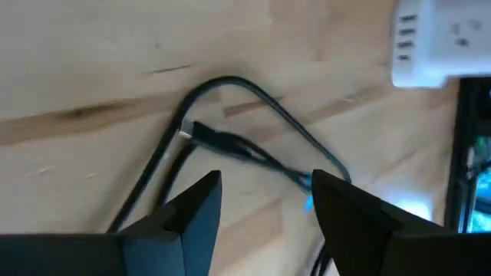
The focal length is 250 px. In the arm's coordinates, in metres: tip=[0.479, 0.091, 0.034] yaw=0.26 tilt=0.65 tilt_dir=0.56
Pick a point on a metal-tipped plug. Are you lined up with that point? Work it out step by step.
Metal-tipped plug: at (201, 133)
Spot straight below the gripper: (221, 160)
Gap right in the picture: about -0.012 m
Gap up in the picture: about 0.017 m
Picture right, in the arm's axes = (cos(yaw), sin(yaw)) = (cos(0.26), sin(0.26)) = (0.966, 0.257)
Picture up, in the arm's axes = (-sin(yaw), cos(yaw)) = (-0.257, 0.966)
Move = gap right * picture right + gap up * picture up = -0.012 * (0.966, 0.257) + 0.017 * (-0.257, 0.966) = (-0.016, 0.013) m
Goal = tip + move = (0.479, 0.091) + (-0.016, 0.013) = (0.463, 0.104) m
Length of the move = sqrt((-0.016)^2 + 0.013^2) = 0.021 m
Lined up (within 0.02 m)? 0.021 >= 0.02, so no
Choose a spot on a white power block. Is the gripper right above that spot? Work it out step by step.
White power block: at (440, 42)
Spot straight below the gripper: (221, 160)
Gap right in the picture: about 0.194 m
Gap up in the picture: about 0.081 m
Picture right, in the arm's axes = (cos(yaw), sin(yaw)) = (cos(0.26), sin(0.26)) = (0.966, 0.257)
Picture up, in the arm's axes = (-sin(yaw), cos(yaw)) = (-0.257, 0.966)
Move = gap right * picture right + gap up * picture up = 0.194 * (0.966, 0.257) + 0.081 * (-0.257, 0.966) = (0.167, 0.128) m
Goal = tip + move = (0.479, 0.091) + (0.167, 0.128) = (0.646, 0.219) m
Length of the move = sqrt(0.167^2 + 0.128^2) = 0.210 m
Lined up (within 0.02 m)? 0.210 >= 0.02, so no
